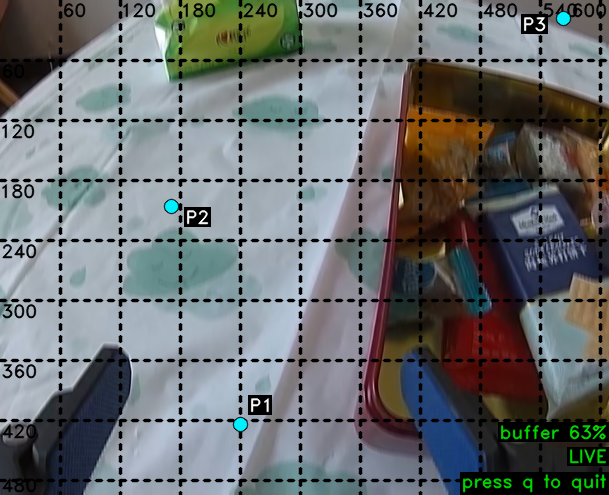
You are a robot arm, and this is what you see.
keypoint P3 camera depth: 34 in
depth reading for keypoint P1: 6 in
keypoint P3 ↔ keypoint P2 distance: 50 in
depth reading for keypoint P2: 10 in
